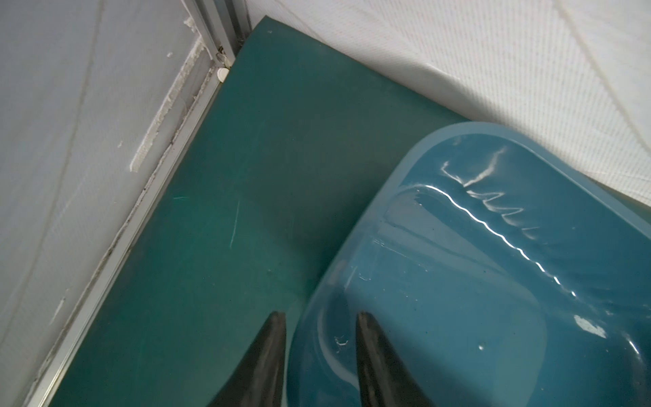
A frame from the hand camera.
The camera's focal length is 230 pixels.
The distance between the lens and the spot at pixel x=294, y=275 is fifteen centimetres.
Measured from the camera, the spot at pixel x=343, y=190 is sixteen centimetres away.
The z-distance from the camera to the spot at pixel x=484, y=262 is sixteen centimetres.
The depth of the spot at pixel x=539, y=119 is sixteen centimetres.
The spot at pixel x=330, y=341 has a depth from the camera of fifteen centimetres.
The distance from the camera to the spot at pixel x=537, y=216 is fourteen centimetres.
